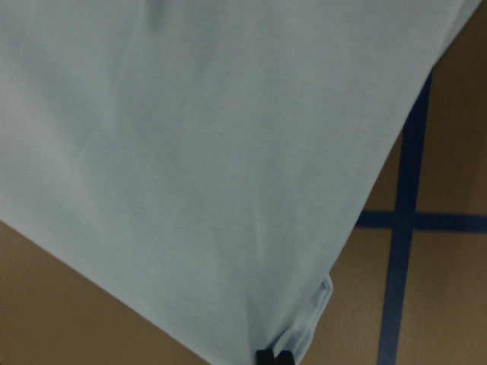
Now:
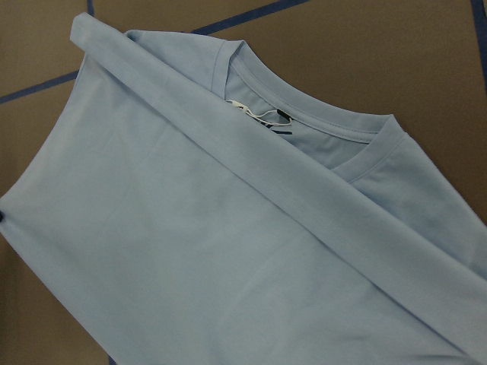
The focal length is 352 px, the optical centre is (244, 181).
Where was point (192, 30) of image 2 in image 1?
out of view
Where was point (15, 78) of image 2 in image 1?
out of view
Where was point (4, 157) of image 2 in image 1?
out of view
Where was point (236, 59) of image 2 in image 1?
out of view
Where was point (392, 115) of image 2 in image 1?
out of view
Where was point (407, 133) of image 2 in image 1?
out of view
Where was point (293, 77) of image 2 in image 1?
out of view
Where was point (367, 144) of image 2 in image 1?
out of view
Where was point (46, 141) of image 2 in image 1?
out of view
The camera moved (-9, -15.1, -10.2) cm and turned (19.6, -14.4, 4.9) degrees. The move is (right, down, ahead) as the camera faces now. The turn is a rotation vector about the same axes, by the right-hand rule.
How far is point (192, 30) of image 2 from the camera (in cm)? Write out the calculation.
Match in image 1: out of view, so can't triangulate
Depth by eye ≈ 36.9 cm
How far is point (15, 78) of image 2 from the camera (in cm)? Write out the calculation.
Match in image 1: out of view, so can't triangulate
Depth by eye ≈ 47.1 cm
